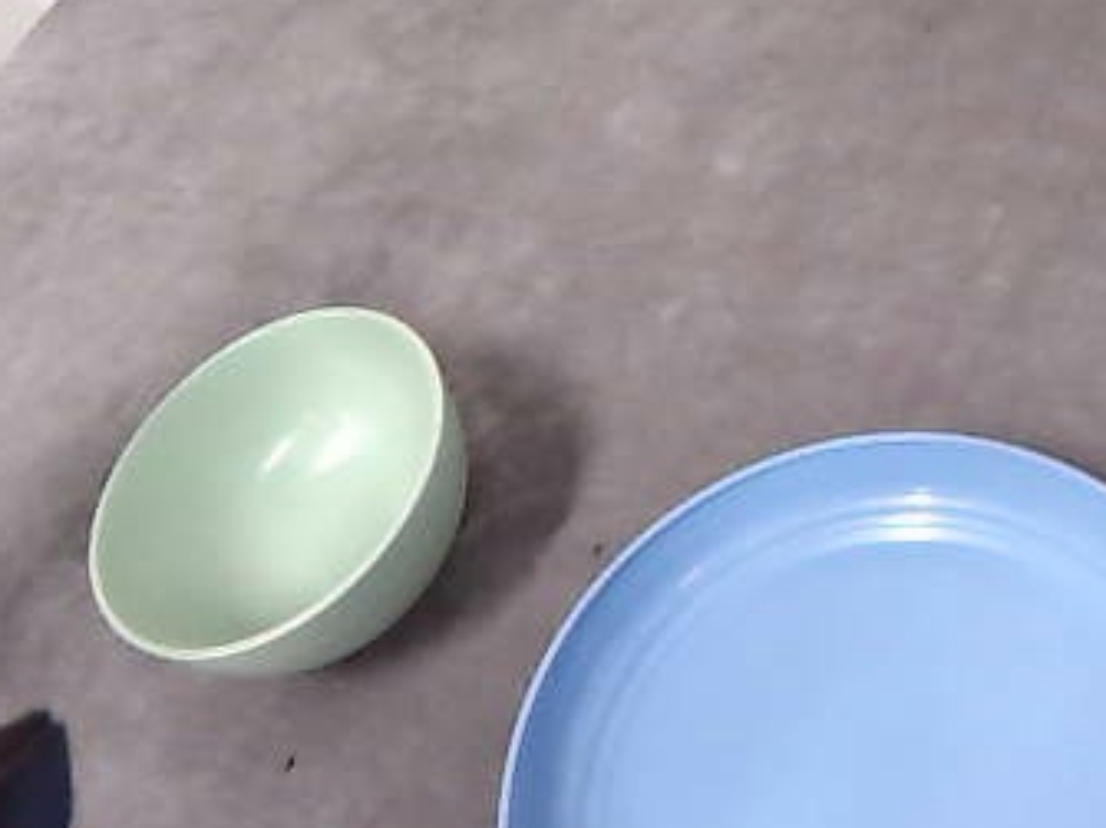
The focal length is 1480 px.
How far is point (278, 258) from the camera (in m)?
0.66
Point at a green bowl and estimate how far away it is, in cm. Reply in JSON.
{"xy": [282, 503], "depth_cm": 55.8}
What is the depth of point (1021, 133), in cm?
51.6
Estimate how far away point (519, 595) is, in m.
0.49
